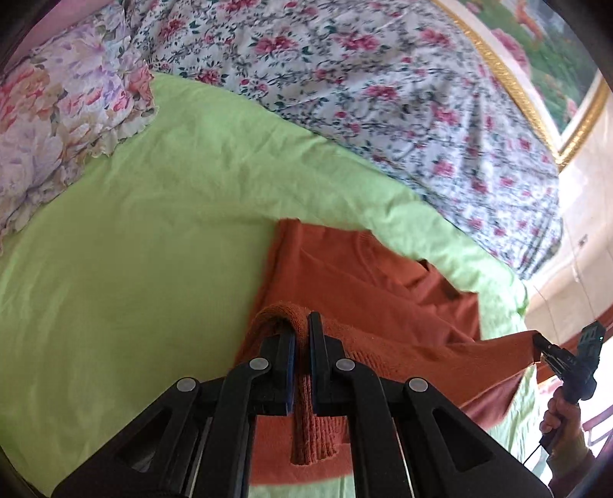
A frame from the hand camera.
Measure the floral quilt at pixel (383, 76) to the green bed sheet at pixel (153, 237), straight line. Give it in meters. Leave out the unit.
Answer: 0.360
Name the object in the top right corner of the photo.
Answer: a gold-framed picture
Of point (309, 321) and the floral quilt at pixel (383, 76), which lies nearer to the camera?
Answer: point (309, 321)
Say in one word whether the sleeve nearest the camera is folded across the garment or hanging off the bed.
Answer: folded
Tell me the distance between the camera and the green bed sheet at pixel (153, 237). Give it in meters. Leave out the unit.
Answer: 0.226
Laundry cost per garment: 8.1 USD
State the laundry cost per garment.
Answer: 8.1 USD
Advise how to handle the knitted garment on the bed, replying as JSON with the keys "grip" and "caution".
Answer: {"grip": "pinch the fabric gently", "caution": "avoid snagging or stretching the knit"}
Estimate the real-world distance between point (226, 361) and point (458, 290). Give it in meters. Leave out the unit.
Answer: 0.428
